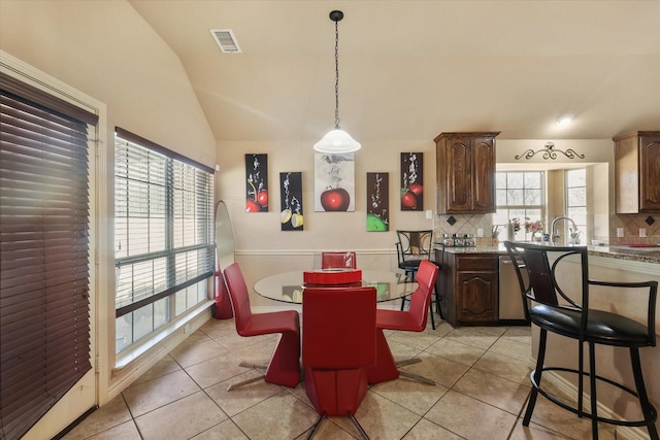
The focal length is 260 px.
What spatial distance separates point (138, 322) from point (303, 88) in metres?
2.95

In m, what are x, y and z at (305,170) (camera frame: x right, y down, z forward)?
(-0.34, -0.70, 3.71)

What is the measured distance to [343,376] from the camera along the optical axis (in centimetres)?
168

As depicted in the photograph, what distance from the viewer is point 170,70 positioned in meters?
2.63

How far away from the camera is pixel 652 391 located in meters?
1.40

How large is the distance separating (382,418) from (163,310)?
234 centimetres

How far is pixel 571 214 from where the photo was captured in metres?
3.85

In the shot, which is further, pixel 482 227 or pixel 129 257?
pixel 482 227

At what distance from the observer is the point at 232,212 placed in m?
3.72

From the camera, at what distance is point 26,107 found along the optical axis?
1.37 metres

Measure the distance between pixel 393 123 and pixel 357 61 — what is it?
96 centimetres

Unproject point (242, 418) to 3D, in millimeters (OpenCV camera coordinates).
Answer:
(-558, 1274, 1684)

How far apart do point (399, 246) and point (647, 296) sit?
2.37 meters

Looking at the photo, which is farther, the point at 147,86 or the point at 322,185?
the point at 322,185

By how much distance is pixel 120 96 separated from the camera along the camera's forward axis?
2031 millimetres

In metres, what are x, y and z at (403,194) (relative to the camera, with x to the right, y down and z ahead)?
(1.04, -0.36, 3.69)

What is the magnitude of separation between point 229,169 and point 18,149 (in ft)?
7.89

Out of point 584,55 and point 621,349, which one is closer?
point 621,349

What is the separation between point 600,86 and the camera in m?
3.05

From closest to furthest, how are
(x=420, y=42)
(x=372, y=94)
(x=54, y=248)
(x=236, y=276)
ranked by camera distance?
(x=54, y=248), (x=236, y=276), (x=420, y=42), (x=372, y=94)

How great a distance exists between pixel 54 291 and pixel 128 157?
1156 millimetres

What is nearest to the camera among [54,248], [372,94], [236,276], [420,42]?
[54,248]

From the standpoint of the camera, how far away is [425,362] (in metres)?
2.35
